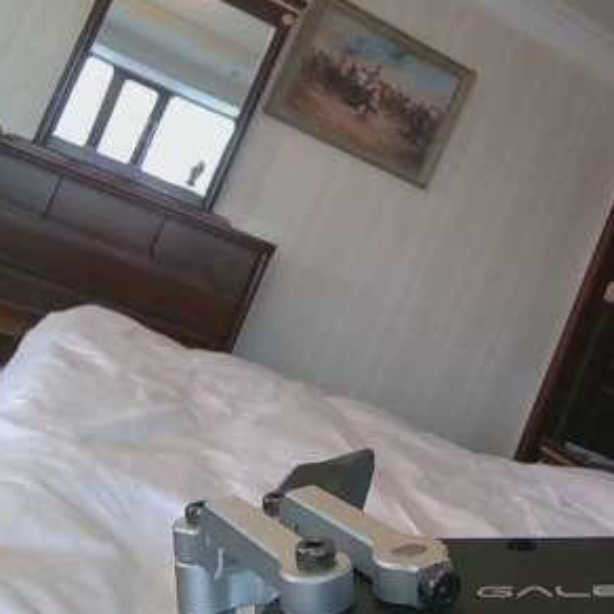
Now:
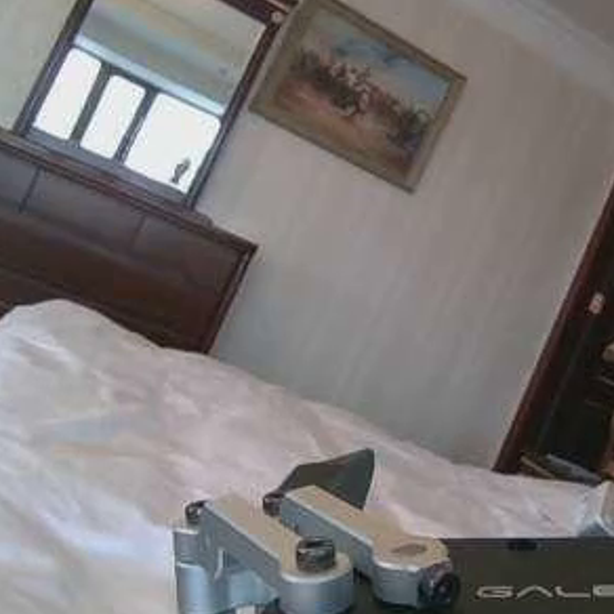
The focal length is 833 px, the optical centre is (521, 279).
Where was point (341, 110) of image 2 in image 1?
[353, 109]
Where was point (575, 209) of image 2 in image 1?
[587, 199]
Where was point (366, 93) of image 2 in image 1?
[377, 91]
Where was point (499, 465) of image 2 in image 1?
[520, 453]
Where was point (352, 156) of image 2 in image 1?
[365, 154]
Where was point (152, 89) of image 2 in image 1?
[166, 93]
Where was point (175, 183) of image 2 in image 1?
[192, 186]
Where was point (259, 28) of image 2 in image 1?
[270, 30]
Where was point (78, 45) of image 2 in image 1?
[94, 52]
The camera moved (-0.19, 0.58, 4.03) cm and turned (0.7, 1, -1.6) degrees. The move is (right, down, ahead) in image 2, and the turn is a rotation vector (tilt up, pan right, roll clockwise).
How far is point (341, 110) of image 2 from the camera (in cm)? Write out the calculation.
In image 1: (353, 109)
Lens distortion: small
Corrected for the turn = (353, 109) rotated by (-0.7, -1, 1.6) degrees = (343, 114)
Parallax in y = 114 - 110 = 4 px, too small to triangulate
Depth ~ 364.1 cm
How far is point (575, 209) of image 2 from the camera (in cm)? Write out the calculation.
In image 1: (587, 199)
Lens distortion: small
Corrected for the turn = (587, 199) rotated by (-0.7, -1, 1.6) degrees = (574, 211)
Parallax in y = 211 - 209 = 2 px, too small to triangulate
Depth ~ 419.7 cm
